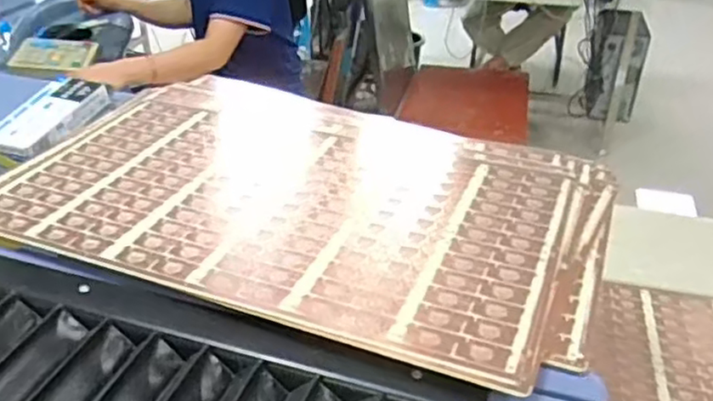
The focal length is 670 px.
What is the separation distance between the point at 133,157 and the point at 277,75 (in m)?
0.920

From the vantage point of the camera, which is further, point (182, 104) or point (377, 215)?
point (182, 104)

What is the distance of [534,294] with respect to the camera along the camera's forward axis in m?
0.513

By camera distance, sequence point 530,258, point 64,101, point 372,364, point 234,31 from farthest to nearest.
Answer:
point 234,31
point 64,101
point 530,258
point 372,364

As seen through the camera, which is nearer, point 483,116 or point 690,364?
point 690,364

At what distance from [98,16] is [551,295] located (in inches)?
58.80

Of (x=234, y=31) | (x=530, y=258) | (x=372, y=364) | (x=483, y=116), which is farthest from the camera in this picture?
(x=483, y=116)

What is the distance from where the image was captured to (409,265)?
1.783 ft

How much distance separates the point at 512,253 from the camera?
55.8cm

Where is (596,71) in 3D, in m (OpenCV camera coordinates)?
(0.854, -0.458, 2.455)

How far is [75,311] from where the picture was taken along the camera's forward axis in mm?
512

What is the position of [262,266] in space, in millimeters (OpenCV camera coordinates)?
(-76, 53, 537)

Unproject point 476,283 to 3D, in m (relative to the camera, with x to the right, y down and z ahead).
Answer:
(0.092, 0.064, 0.522)

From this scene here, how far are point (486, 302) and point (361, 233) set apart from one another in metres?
0.129

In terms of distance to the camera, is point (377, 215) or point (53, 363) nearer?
point (53, 363)

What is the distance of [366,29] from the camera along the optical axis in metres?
2.081

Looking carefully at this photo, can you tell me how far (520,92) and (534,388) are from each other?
2094 mm

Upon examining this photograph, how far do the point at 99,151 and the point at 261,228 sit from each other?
0.236 meters

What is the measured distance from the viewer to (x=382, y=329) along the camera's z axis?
18.81 inches

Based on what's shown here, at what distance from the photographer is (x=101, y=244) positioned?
0.564m

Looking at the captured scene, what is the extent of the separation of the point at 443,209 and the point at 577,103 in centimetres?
211.3

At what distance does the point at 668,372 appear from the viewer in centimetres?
75.4

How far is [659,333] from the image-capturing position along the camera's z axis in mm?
807
